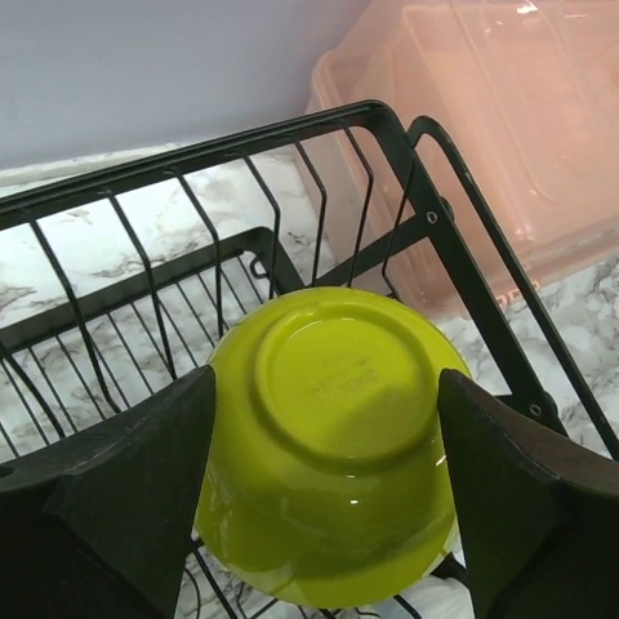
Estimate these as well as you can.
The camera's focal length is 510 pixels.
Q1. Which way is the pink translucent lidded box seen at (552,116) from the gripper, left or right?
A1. right

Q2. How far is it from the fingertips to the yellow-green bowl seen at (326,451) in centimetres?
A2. 2.2 cm

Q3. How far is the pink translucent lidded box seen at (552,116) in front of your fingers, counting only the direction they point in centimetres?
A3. 21.4 cm

